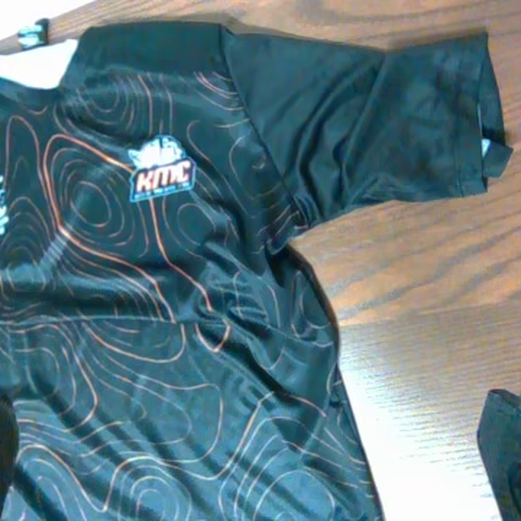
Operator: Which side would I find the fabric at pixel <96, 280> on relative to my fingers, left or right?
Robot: The answer is left.
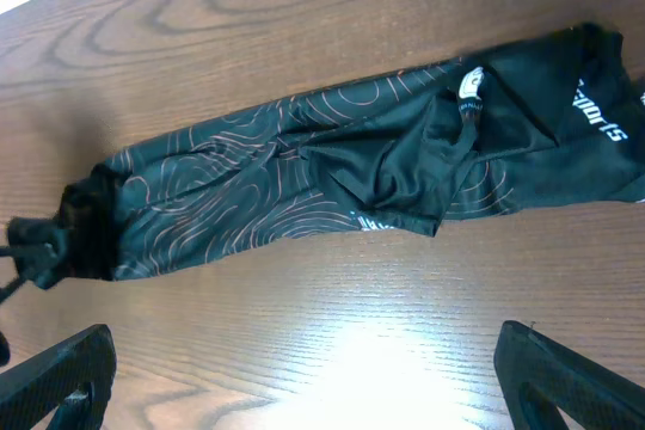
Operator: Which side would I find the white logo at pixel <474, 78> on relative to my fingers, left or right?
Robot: The answer is right.
